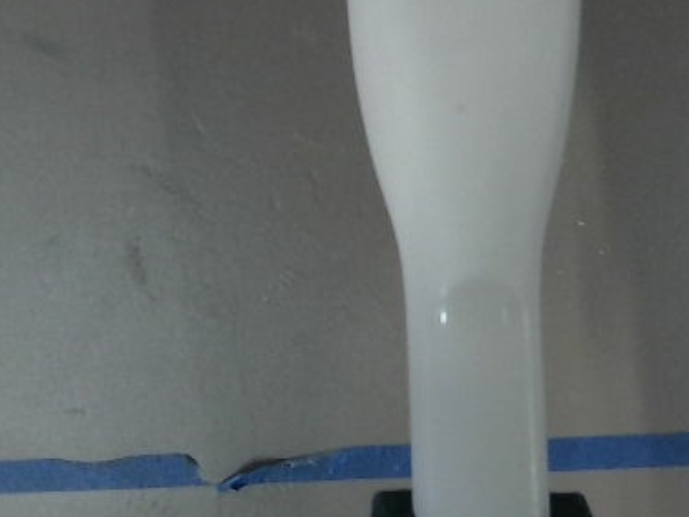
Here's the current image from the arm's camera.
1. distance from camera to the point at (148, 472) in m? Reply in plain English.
Looks like 0.24 metres.
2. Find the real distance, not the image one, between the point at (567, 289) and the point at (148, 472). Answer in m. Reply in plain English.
Roughly 0.12 metres.
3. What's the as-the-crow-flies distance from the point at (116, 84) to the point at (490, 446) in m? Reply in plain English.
Close to 0.13 metres.
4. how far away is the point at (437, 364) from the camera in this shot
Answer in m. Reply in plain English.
I'd estimate 0.15 metres.
